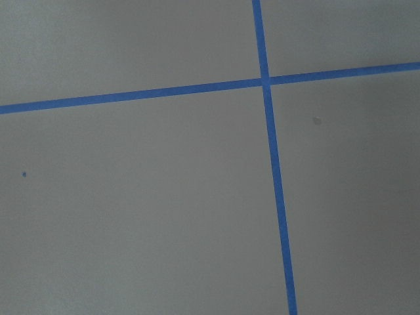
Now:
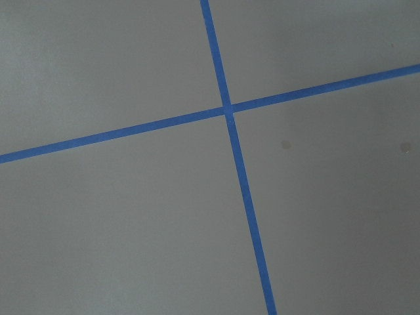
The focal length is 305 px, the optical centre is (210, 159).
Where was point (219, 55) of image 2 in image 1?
[262, 28]
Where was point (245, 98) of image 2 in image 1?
[282, 72]
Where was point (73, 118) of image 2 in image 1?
[114, 73]
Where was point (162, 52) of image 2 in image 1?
[207, 19]
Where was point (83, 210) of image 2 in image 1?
[115, 164]
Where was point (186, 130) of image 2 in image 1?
[224, 97]
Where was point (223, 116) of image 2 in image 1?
[260, 87]
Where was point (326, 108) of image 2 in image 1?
[357, 90]
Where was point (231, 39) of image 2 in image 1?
[275, 15]
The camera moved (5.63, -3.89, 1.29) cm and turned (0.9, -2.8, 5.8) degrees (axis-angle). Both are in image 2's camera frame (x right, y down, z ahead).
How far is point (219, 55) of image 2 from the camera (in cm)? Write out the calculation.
In image 1: (262, 28)
Lens distortion: small
Without the rotation = (262, 28) rotated by (-0.9, 2.8, -5.8) degrees = (264, 27)
Disparity in x = 264 - 219 = 45 px
Pixels from centre = 264 - 210 = 54 px
Depth = (focal length × move right - pixels from centre × move ahead) / disparity = (305 × 5.63 - 54 × 1.29) / 45 = (1717.15 - 69.66) / 45 = 1647.49 / 45 = 36.6 cm
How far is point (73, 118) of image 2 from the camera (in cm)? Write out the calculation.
In image 1: (114, 73)
Lens distortion: small
Without the rotation = (114, 73) rotated by (-0.9, 2.8, -5.8) degrees = (123, 89)
Disparity in x = 123 - 73 = 50 px
Pixels from centre = 123 - 210 = -87 px
Depth = (focal length × move right - pixels from centre × move ahead) / disparity = (305 × 5.63 - (-87) × 1.29) / 50 = (1717.15 - (-112.23)) / 50 = 1829.38 / 50 = 36.6 cm
